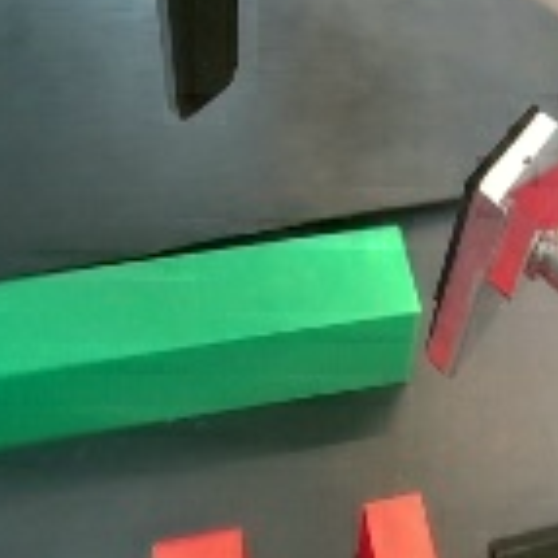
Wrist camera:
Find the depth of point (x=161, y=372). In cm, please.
It's roughly 24.3 cm from the lens.
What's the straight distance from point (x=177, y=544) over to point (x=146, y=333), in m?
It's about 0.066 m.
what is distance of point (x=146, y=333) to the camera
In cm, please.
Maybe 24.1 cm.
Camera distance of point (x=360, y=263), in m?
Roughly 0.256 m.
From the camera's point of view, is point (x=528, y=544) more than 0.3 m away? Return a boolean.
False
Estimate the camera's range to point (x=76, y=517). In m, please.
0.241 m.
